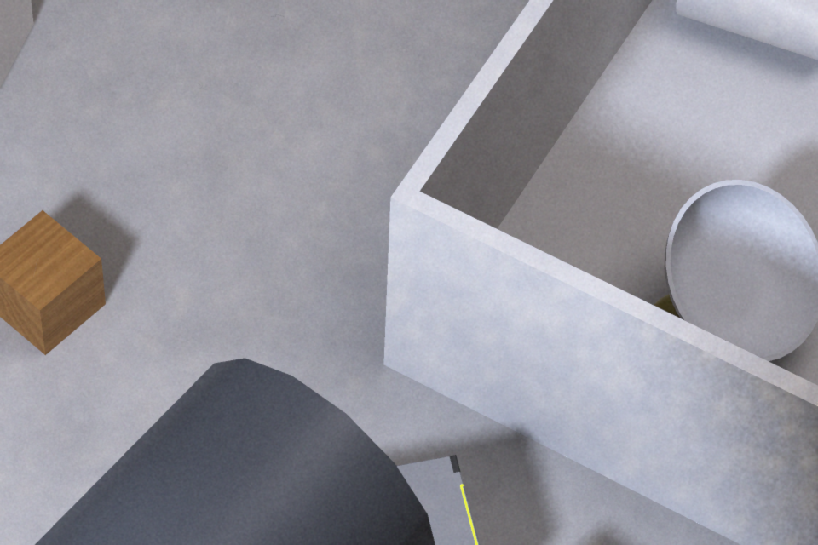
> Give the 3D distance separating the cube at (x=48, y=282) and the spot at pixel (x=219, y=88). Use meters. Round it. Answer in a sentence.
The actual distance between the cube at (x=48, y=282) and the spot at pixel (x=219, y=88) is close to 0.2 metres.
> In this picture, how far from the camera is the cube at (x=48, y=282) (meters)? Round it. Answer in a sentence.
The distance between the lens and the cube at (x=48, y=282) is 1.8 metres.
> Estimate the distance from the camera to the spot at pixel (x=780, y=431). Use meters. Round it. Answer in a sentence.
Along the camera's viewing axis, the spot at pixel (x=780, y=431) is 1.7 metres out.
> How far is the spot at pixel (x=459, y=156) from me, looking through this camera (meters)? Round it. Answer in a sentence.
The distance between the lens and the spot at pixel (x=459, y=156) is 1.8 metres.
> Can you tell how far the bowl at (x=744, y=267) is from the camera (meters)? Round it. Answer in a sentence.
As far as I can tell, the bowl at (x=744, y=267) is 1.9 metres from the camera.
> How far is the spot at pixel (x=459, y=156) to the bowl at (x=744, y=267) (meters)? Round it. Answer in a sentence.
The segment joining the spot at pixel (x=459, y=156) and the bowl at (x=744, y=267) has a length of 0.2 metres.
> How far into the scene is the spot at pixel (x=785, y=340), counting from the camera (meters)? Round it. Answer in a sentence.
In camera coordinates, the spot at pixel (x=785, y=340) has a depth of 1.8 metres.
